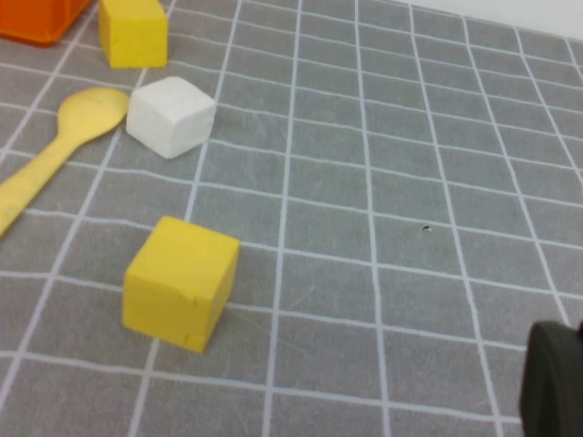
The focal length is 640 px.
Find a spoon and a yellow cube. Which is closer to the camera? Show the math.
Spoon: pixel (90, 112), depth ≈ 35.0 cm
Yellow cube: pixel (180, 276), depth ≈ 24.9 cm
Comparison: 24.9 < 35.0
Closer to the camera: yellow cube
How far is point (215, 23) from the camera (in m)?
0.477
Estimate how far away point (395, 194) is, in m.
0.373
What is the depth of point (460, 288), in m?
0.328
